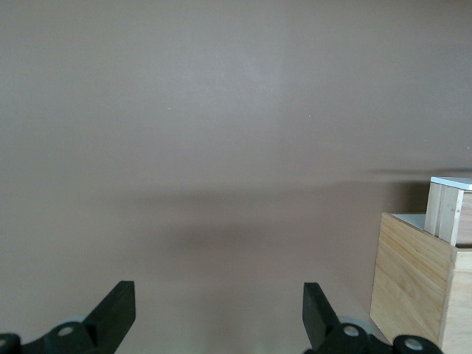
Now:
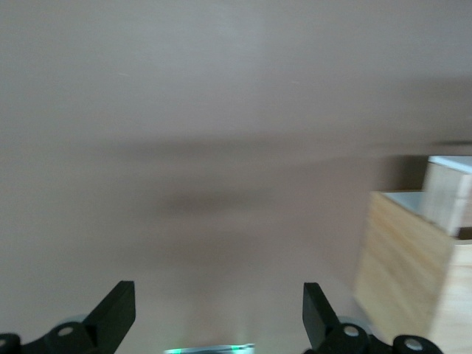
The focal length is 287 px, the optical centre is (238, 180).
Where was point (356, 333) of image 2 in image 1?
on the gripper
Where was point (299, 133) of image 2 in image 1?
[314, 158]
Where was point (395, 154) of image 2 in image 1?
[402, 179]
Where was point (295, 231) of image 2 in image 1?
[311, 247]
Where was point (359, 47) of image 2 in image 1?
[365, 87]
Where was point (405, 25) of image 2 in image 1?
[403, 70]
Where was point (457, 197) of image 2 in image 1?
[457, 210]
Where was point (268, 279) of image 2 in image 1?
[286, 294]
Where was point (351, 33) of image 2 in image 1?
[358, 76]
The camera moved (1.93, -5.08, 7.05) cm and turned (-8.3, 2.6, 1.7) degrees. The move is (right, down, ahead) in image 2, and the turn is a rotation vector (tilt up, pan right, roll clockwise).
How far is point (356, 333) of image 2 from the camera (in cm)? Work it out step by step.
Match in image 1: it moves with the camera, so can't triangulate
Depth ~ 10.1 cm
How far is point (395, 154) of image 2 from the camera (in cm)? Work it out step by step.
Match in image 1: (402, 179)
Lens distortion: small
Without the rotation = (402, 179) rotated by (8.3, -2.6, -1.7) degrees = (386, 133)
Parallax in y = 133 - 154 = -21 px
Pixels from centre = 133 - 180 = -47 px
Depth = (focal length * move down - pixels from centre * move ahead) / parallax = (287 * (-5.08) - (-47) * 7.05) / (-21) = (-1457.96 - (-331.35)) / (-21) = -1126.61 / (-21) = 53.6 cm
